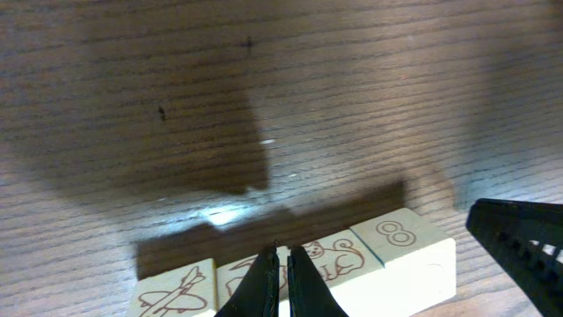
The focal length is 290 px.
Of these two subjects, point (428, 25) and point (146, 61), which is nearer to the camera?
point (146, 61)

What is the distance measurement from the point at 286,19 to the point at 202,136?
51 millimetres

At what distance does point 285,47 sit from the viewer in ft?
0.336

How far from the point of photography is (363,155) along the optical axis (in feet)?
0.403

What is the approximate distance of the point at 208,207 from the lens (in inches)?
4.38

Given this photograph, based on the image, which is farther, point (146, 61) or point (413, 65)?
point (413, 65)

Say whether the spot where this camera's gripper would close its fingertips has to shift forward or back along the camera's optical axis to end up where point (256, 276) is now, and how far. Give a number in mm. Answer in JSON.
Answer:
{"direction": "back", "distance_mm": 25}

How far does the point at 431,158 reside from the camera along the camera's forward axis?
0.133 m

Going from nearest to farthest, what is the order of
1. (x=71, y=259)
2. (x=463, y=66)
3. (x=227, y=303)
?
(x=227, y=303) < (x=71, y=259) < (x=463, y=66)

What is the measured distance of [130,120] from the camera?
96mm

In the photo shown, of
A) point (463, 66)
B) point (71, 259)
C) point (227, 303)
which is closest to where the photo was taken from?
point (227, 303)

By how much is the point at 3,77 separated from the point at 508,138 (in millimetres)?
205

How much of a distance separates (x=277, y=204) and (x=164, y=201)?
0.044 m

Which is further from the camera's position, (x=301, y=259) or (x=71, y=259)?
(x=71, y=259)

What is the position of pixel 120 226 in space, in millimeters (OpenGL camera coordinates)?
(-60, -25, -104)

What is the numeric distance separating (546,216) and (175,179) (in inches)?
5.47

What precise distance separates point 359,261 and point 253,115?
67 millimetres

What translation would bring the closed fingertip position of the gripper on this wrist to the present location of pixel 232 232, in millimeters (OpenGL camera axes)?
(-20, 4, -21)

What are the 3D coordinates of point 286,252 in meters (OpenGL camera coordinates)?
(0.001, -0.040, -0.122)

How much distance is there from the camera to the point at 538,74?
13.6cm

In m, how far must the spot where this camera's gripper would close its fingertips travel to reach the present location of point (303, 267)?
0.022

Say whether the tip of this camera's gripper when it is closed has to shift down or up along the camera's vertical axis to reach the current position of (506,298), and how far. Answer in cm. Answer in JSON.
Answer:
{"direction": "down", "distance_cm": 5.5}

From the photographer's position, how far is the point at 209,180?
10.8cm

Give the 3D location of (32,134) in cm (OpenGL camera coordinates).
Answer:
(-8.0, 0.8, -9.0)

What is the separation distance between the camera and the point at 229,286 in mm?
107

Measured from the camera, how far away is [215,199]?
0.111 meters

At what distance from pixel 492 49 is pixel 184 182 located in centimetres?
14.3
